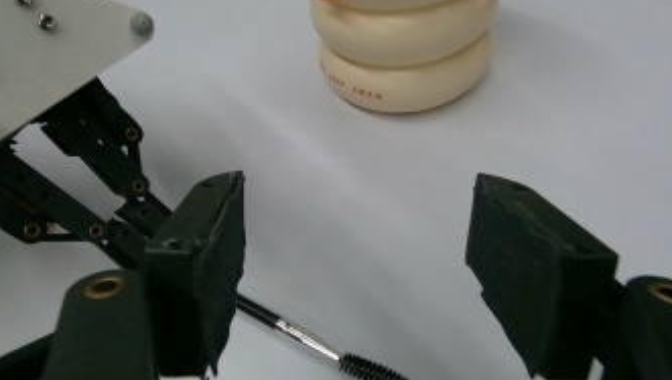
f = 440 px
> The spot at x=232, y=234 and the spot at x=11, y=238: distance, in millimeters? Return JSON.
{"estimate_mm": 231}
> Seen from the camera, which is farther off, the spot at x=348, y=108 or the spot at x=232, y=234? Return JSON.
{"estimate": "spot at x=348, y=108"}
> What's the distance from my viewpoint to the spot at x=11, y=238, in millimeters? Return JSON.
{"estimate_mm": 246}
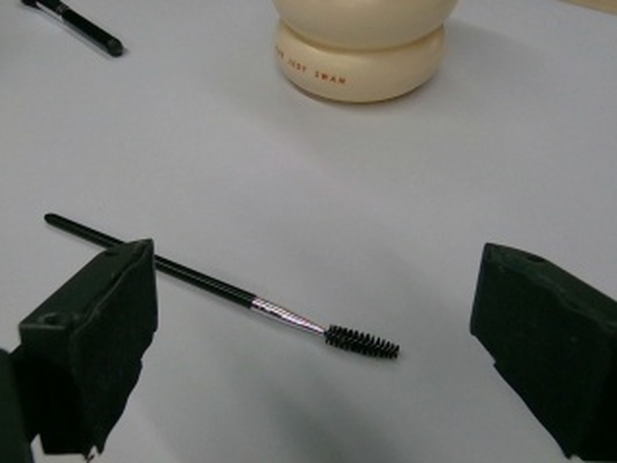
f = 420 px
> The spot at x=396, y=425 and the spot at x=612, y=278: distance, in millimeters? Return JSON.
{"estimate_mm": 109}
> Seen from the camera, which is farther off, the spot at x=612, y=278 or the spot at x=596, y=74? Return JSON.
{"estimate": "spot at x=596, y=74"}
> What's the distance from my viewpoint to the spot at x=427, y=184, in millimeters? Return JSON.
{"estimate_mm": 208}
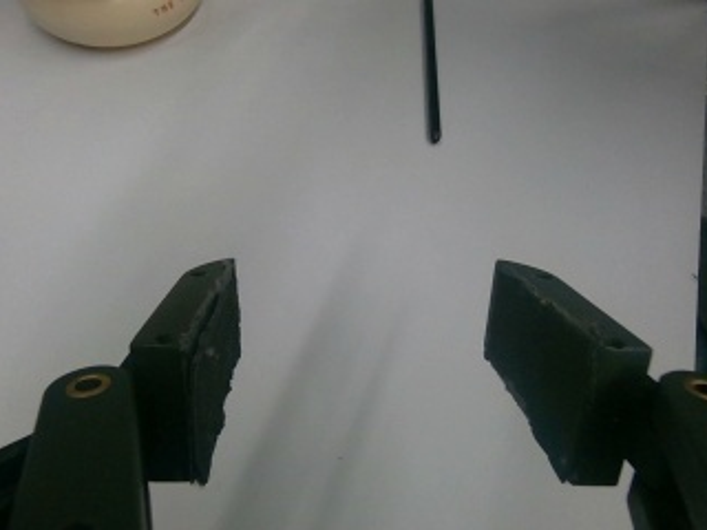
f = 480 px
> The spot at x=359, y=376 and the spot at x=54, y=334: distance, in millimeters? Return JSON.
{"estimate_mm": 123}
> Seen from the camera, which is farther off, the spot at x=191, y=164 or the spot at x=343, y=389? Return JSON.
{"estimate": "spot at x=191, y=164"}
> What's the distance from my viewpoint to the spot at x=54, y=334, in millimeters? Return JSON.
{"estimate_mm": 184}
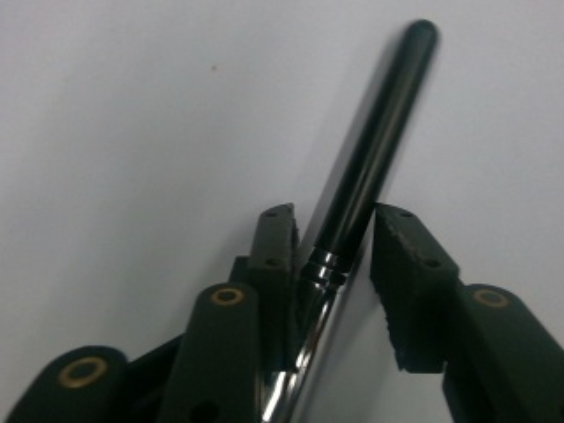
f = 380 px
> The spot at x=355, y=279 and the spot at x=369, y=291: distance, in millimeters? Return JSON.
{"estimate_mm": 6}
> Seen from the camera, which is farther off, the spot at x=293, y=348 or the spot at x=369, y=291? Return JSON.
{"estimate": "spot at x=369, y=291"}
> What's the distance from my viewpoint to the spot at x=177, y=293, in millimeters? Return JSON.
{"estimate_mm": 114}
